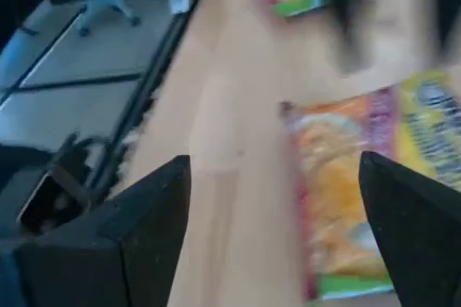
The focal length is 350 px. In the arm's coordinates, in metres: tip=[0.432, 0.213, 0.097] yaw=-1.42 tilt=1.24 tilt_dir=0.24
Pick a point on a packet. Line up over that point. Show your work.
Packet: pixel (344, 265)
Going straight down, the gripper lands at: (303, 277)
Gap right in the image ≈ 0.019 m
Gap up in the image ≈ 0.003 m
Image right, in the arm's axes = (cos(yaw), sin(yaw)) = (cos(-1.42), sin(-1.42)) = (0.150, -0.989)
Image up, in the arm's axes = (-sin(yaw), cos(yaw)) = (0.989, 0.150)
Move = gap right × image right + gap up × image up = 0.019 × (0.150, -0.989) + 0.003 × (0.989, 0.150) = (0.006, -0.018) m
Target = tip + move = (0.432, 0.213) + (0.006, -0.018) = (0.438, 0.195) m
Length of the move = √(0.006² + (-0.018)²) = 0.019 m
Lined up already (within 0.02 m)? 0.019 < 0.02, so yes
